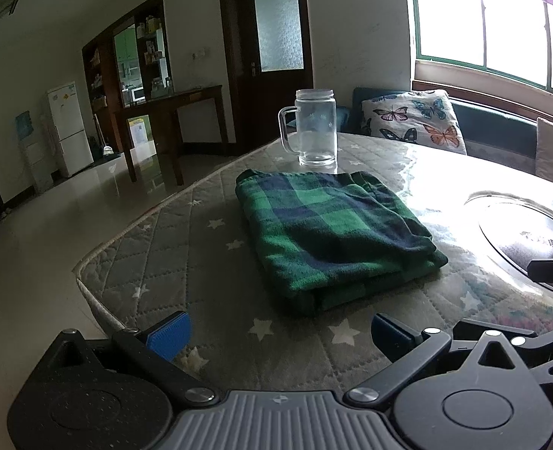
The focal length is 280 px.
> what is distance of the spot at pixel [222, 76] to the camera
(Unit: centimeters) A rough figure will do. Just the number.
247
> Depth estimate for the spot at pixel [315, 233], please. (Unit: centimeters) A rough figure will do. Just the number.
27
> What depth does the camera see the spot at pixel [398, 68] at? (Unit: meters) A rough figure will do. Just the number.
1.71
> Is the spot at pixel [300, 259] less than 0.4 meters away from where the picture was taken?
yep
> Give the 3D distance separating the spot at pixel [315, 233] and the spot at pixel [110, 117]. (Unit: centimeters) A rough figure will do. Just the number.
468
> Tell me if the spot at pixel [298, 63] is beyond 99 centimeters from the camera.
yep
